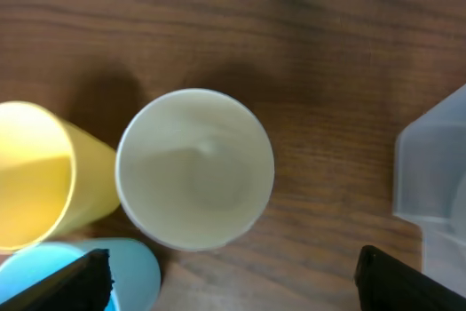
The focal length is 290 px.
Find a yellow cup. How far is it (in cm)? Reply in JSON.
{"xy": [12, 173], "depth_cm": 18.4}
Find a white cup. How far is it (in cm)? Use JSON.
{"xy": [194, 169], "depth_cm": 22.5}
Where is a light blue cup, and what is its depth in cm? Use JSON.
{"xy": [135, 272], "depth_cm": 16.8}
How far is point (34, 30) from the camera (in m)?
0.256
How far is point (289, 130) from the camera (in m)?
0.220
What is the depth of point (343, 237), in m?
0.207
